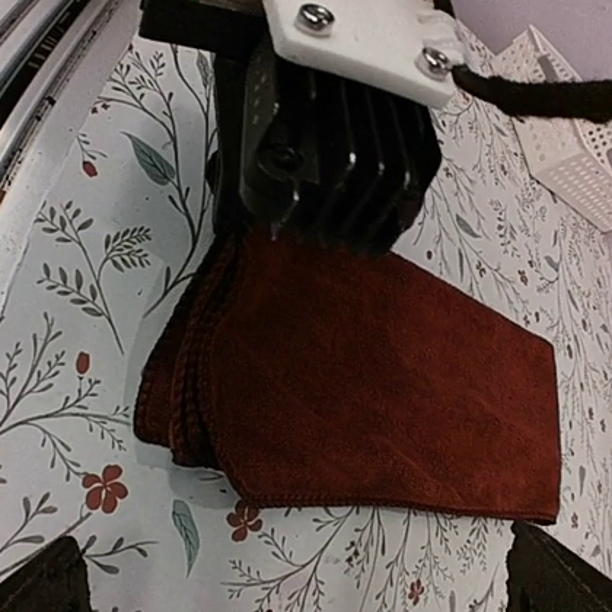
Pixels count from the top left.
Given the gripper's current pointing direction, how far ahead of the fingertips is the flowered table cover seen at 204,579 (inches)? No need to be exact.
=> Still 2 in.
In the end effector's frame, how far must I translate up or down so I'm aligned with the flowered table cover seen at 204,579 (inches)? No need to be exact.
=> Shift 4 in down.
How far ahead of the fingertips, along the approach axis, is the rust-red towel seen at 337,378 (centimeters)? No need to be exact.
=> Roughly 14 cm.
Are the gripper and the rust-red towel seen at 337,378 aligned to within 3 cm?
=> No.
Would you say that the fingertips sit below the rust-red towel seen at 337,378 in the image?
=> Yes.
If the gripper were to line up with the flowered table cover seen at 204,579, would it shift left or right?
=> left
